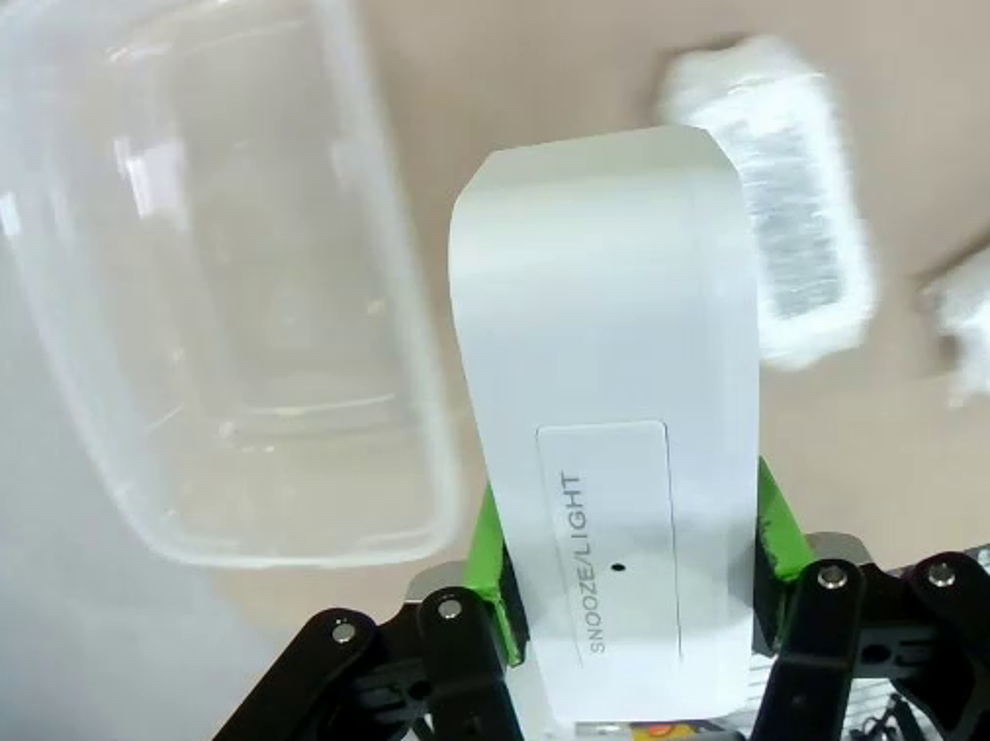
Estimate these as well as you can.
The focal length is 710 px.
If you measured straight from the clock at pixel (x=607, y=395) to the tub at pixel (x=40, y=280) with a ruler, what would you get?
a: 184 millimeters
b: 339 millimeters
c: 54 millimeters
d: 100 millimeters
b
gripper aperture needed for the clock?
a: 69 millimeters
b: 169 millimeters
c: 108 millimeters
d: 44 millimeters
d
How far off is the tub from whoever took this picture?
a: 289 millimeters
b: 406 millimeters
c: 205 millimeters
a
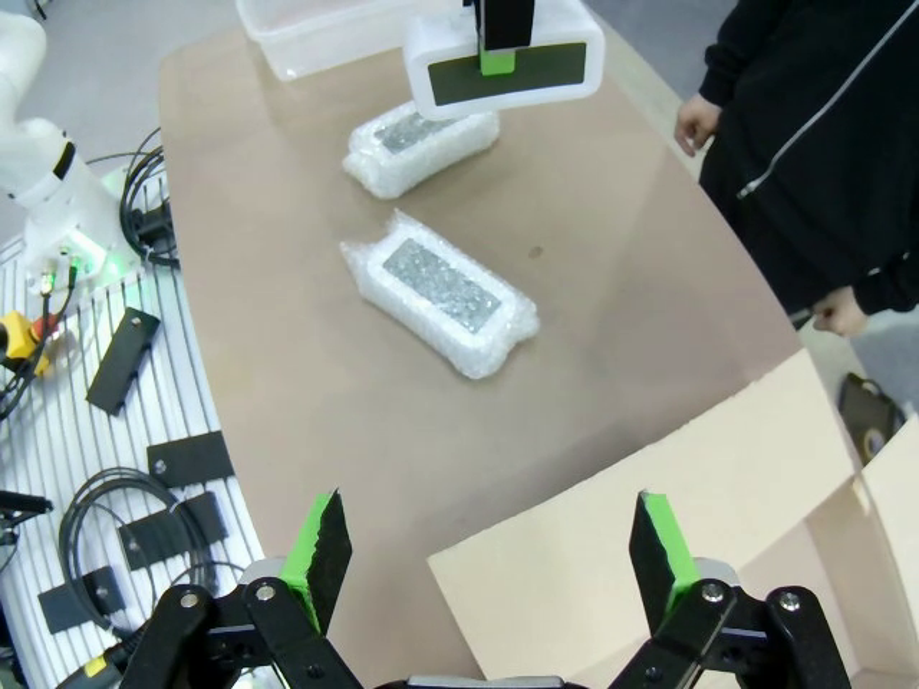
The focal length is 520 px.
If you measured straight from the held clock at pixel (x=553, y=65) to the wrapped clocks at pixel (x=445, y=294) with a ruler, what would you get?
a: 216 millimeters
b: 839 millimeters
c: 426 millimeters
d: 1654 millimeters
a
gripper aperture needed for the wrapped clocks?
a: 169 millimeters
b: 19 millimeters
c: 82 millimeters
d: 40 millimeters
c
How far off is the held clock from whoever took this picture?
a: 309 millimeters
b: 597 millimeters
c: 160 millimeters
a
